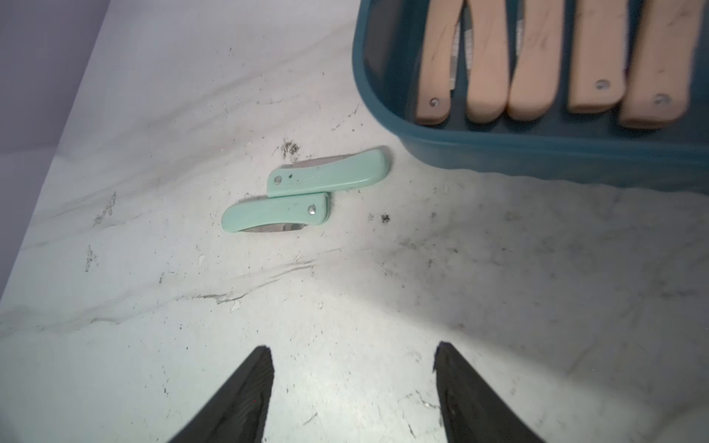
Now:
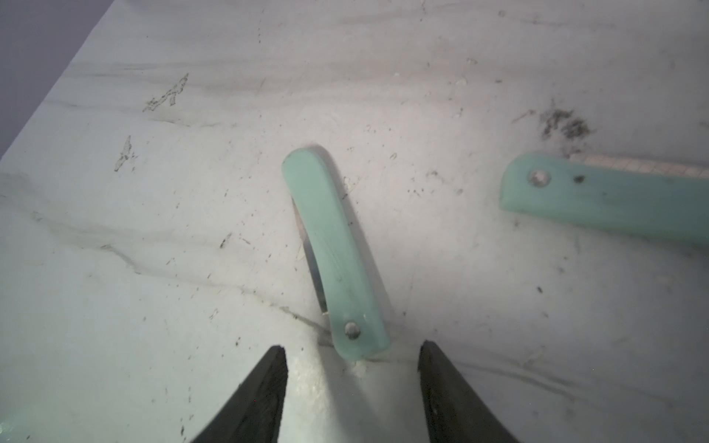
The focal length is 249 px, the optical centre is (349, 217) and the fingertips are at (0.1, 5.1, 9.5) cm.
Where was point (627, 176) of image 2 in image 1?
[305, 170]
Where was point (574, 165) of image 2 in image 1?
[288, 170]
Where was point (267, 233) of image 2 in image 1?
[181, 262]
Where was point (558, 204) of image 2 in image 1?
[284, 189]
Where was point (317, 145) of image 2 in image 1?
[194, 203]
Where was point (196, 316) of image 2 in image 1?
[156, 327]
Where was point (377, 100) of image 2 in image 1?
[216, 167]
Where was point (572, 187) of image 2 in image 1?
[288, 180]
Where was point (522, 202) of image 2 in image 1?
[274, 193]
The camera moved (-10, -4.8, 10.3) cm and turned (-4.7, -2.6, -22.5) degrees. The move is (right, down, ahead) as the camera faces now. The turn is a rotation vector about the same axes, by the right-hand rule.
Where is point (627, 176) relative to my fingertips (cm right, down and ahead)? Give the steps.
In image 1: (305, 170)
Lens distortion: small
With the camera's turn undone = (305, 170) rotated by (4.7, 2.6, 22.5) degrees = (341, 138)
Shift in x = 341 - 627 = -286 px
Pixels from centre = 341 - 349 = -8 px
Depth = (focal length · move right - pixels from centre · move ahead) / shift = (249 · (-10) - (-8) · 10.3) / (-286) = (-2490 - (-82.4)) / (-286) = -2407.6 / (-286) = 8.4 cm
Right of the camera = (x - centre x) · depth / focal length = (627 - 349) · 8.4 / 249 = 9.4 cm
Down from the camera = (y - centre y) · depth / focal length = (176 - 217) · 8.4 / 249 = -1.4 cm
From the fingertips = (right, down, depth) - fingertips = (9.4, -1.4, 8.4) - (0.1, 5.1, 9.5) = (9.3, -6.5, -1.1) cm
Between the fingers? no
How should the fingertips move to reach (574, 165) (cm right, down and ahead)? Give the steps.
In image 1: (288, 170)
Lens distortion: small
With the camera's turn undone = (288, 170) rotated by (4.7, 2.6, 22.5) degrees = (325, 131)
Shift in x = 325 - 574 = -249 px
Pixels from centre = 325 - 349 = -24 px
Depth = (focal length · move right - pixels from centre · move ahead) / shift = (249 · (-10) - (-24) · 10.3) / (-249) = (-2490 - (-247.2)) / (-249) = -2242.8 / (-249) = 9.0 cm
Right of the camera ≈ 8.1 cm
Down from the camera ≈ -1.7 cm
From the fingertips = (right, down, depth) - fingertips = (8.1, -1.7, 9.0) - (0.1, 5.1, 9.5) = (8.0, -6.8, -0.5) cm
Between the fingers? no
